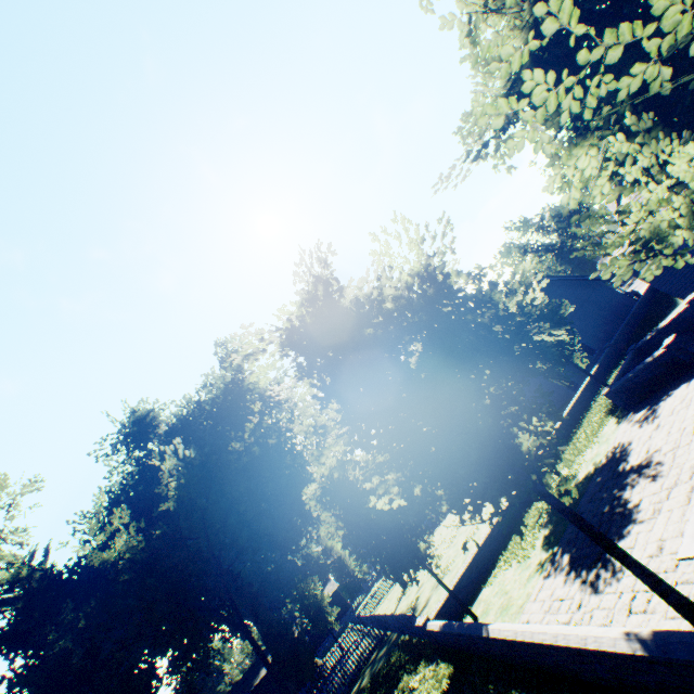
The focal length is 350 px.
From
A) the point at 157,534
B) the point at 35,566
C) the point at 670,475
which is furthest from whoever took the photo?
the point at 35,566

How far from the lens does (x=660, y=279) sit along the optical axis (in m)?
18.8

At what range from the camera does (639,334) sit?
21.7 meters

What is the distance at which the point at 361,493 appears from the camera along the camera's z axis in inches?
554

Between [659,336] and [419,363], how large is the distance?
13955 millimetres

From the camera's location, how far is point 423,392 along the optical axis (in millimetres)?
5750

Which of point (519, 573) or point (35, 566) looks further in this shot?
point (35, 566)

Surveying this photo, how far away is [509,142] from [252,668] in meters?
71.7

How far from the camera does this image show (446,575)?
20.4m

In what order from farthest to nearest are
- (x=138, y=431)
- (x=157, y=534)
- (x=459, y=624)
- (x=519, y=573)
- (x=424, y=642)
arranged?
(x=138, y=431), (x=157, y=534), (x=424, y=642), (x=519, y=573), (x=459, y=624)

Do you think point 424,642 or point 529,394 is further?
point 529,394

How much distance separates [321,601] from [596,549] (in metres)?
36.6

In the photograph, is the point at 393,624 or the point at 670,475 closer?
the point at 670,475

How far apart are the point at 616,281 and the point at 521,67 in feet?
6.39

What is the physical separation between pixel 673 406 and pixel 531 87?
13.2 metres

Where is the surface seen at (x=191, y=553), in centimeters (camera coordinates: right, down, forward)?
(-1130, 1499, 2519)

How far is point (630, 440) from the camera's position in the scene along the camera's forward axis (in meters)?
11.5

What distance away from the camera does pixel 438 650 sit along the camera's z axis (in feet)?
42.5

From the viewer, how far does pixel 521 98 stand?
299cm

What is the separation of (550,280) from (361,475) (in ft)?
97.1

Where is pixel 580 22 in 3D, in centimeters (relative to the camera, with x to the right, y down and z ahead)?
(160, -223, 238)

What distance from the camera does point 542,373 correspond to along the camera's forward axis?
16.8 ft

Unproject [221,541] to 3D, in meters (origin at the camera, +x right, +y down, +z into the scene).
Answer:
(-8.66, 13.46, 24.00)
